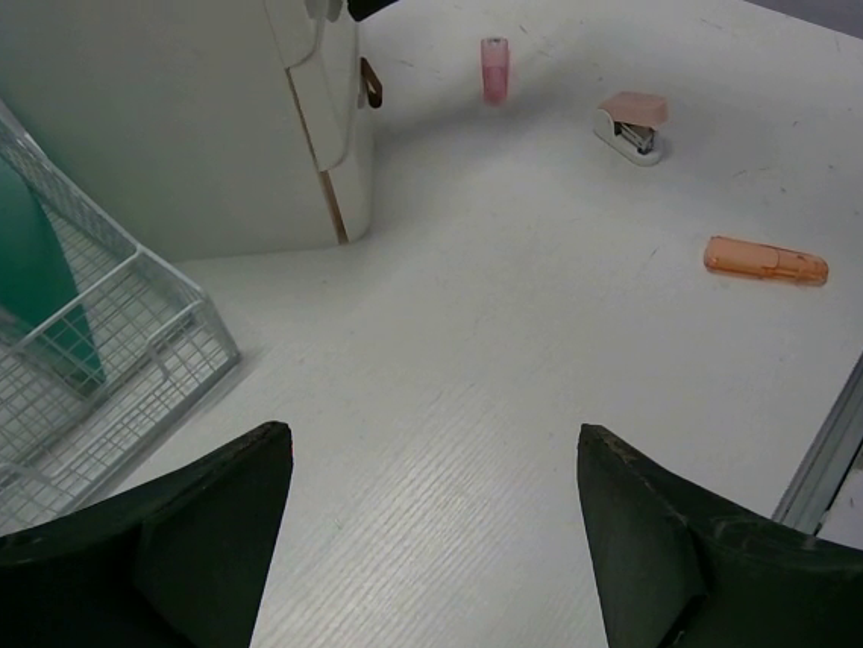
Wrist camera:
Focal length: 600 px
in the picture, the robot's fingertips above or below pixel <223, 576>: Above
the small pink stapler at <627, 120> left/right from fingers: Right by 0.145 metres
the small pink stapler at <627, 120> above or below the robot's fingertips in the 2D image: Above
